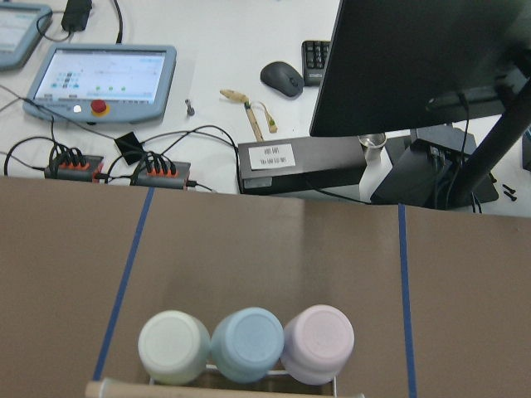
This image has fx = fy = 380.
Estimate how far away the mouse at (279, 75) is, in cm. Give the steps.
Real size ≈ 9.7 cm
Edge pixels: (264, 67), (302, 88)
Size in pixels = sqrt((302 - 264)^2 + (88 - 67)^2) = 43 px
Distance = focal length * real size / size in pixels = 380 * 9.7 / 43 = 85.7 cm
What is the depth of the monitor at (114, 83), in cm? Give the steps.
Real size ≈ 29.9 cm
Edge pixels: (33, 82), (170, 84)
Size in pixels = sqrt((170 - 33)^2 + (84 - 82)^2) = 137 px
Distance = focal length * real size / size in pixels = 380 * 29.9 / 137 = 82.9 cm
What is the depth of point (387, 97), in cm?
55.5
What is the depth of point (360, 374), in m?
0.489
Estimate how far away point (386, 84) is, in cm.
52.8
